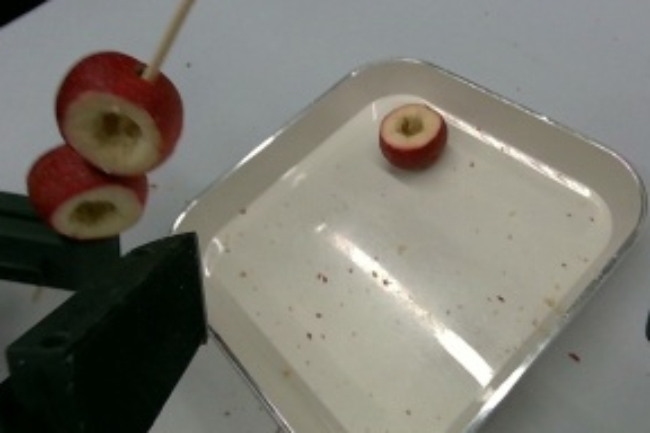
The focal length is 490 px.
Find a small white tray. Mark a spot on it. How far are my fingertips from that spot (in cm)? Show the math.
Where the fingertips would meet: at (419, 244), depth ≈ 11.2 cm
Small white tray: at (400, 280), depth ≈ 19.0 cm
Forward = object depth - fingertip depth = 19.0 - 11.2 = 7.8 cm
Right of the fingertips ≈ -0.1 cm
Down from the fingertips ≈ 1.9 cm
Straight-line distance = √(forward² + right² + down²) = √(7.8² + (-0.1)² + 1.9²) = 8.0 cm
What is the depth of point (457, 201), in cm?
20.5
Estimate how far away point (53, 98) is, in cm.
33.4
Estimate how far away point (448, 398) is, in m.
0.162
